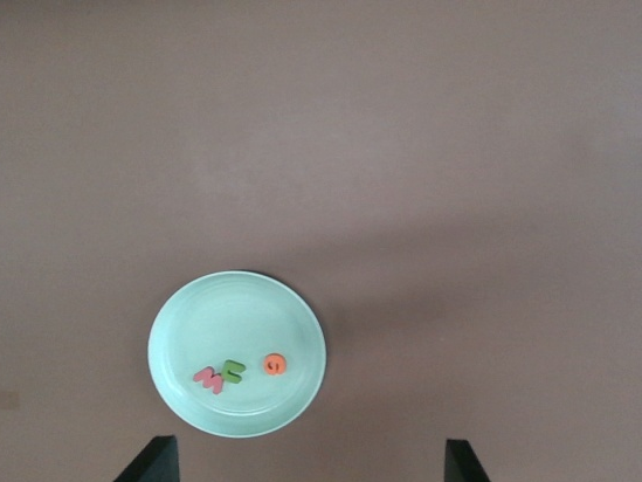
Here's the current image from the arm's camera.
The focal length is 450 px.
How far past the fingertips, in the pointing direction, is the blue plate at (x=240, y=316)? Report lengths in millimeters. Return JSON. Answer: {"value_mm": 364}
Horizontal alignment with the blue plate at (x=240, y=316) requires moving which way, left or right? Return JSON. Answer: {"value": "left"}
